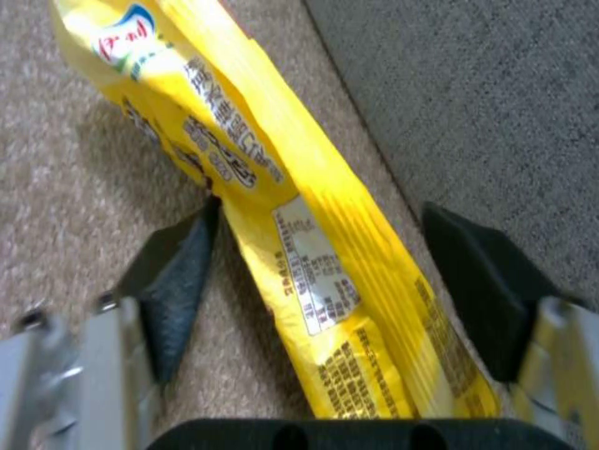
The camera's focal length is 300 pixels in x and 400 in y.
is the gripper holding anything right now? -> it doesn't look like it's gripping anything, its open fingers are just on either side of a yellow wrapper.
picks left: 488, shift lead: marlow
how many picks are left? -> there are 488 picks left.
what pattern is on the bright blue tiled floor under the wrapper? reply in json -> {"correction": "the floor isn't blue tile, it's a brownish speckled carpet"}
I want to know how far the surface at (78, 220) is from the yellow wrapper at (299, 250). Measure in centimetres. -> 10 centimeters
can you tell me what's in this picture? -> a shiny yellow wrapper with printed text lies on a brownish carpet beside a grey fabric surface, with a gripper's open fingers around it.
